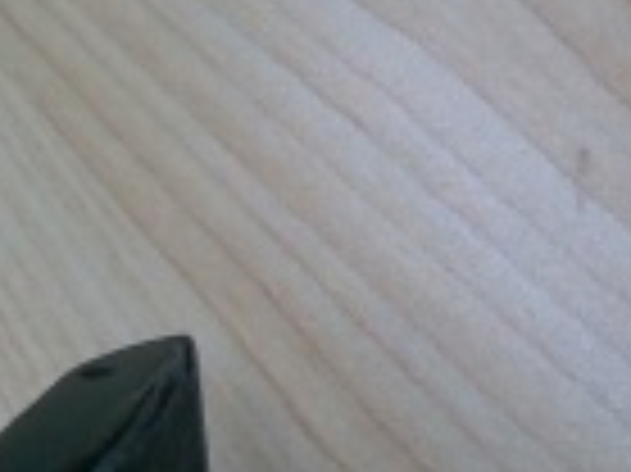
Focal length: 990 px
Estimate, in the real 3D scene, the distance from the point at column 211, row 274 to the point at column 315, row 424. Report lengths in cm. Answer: approximately 2.4 cm
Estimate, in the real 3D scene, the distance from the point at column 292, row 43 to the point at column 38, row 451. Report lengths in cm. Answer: approximately 8.5 cm
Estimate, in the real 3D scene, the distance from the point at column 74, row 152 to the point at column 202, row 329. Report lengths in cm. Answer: approximately 3.3 cm
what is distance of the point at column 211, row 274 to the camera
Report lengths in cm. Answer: approximately 12.4 cm
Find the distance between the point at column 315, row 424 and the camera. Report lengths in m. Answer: approximately 0.110 m
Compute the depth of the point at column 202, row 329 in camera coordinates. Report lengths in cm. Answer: approximately 12.0 cm
